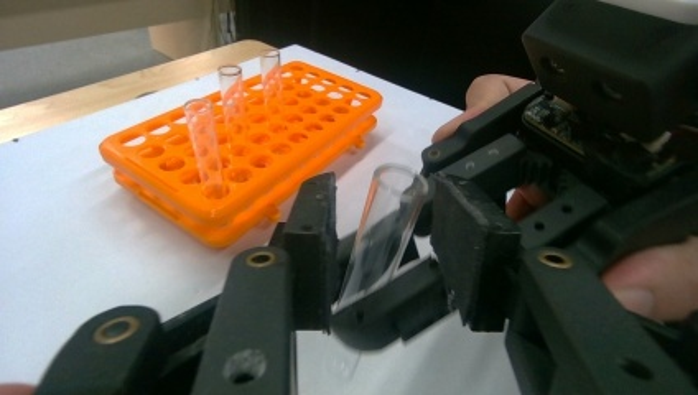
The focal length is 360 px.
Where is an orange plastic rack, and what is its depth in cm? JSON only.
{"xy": [287, 140], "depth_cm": 29.7}
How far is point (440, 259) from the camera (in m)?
0.099
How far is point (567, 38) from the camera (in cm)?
9.6
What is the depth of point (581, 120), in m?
0.116
